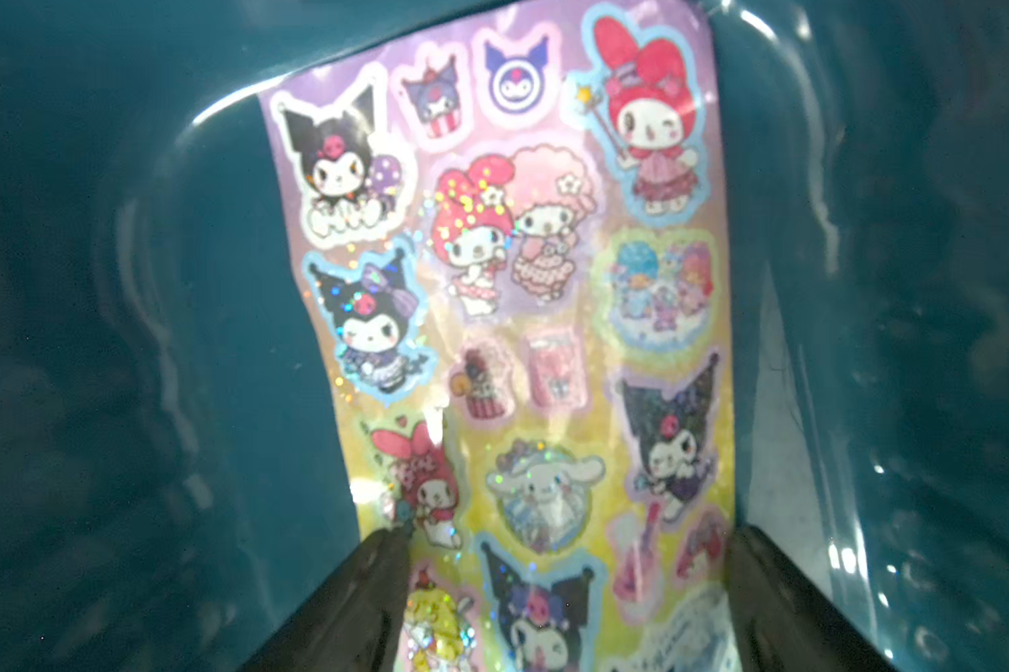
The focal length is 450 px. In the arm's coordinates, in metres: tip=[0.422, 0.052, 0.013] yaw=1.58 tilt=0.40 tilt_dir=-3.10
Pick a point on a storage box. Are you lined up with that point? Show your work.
Storage box: at (111, 311)
Spot straight below the gripper: (569, 550)
Offset right in the image ≈ -0.084 m
Offset up in the image ≈ 0.048 m
Image right, in the arm's axes = (cos(yaw), sin(yaw)) = (cos(1.58), sin(1.58)) = (-0.009, 1.000)
Image up, in the arm's axes = (-sin(yaw), cos(yaw)) = (-1.000, -0.009)
Move = offset right · image right + offset up · image up = -0.084 · (-0.009, 1.000) + 0.048 · (-1.000, -0.009) = (-0.047, -0.084) m
New position = tip + move = (0.422, 0.052) + (-0.047, -0.084) = (0.375, -0.032) m
Length of the move = √((-0.047)² + (-0.084)²) = 0.096 m
Lined up (within 0.02 m)? 0.096 ≥ 0.02, so no
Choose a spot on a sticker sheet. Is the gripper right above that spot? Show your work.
Sticker sheet: at (528, 283)
Spot straight below the gripper: (569, 550)
Offset right in the image ≈ -0.008 m
Offset up in the image ≈ 0.053 m
Image right, in the arm's axes = (cos(yaw), sin(yaw)) = (cos(1.58), sin(1.58)) = (-0.009, 1.000)
Image up, in the arm's axes = (-sin(yaw), cos(yaw)) = (-1.000, -0.009)
Move = offset right · image right + offset up · image up = -0.008 · (-0.009, 1.000) + 0.053 · (-1.000, -0.009) = (-0.053, -0.008) m
New position = tip + move = (0.422, 0.052) + (-0.053, -0.008) = (0.369, 0.044) m
Length of the move = √((-0.053)² + (-0.008)²) = 0.054 m
Lined up (within 0.02 m)? 0.054 ≥ 0.02, so no
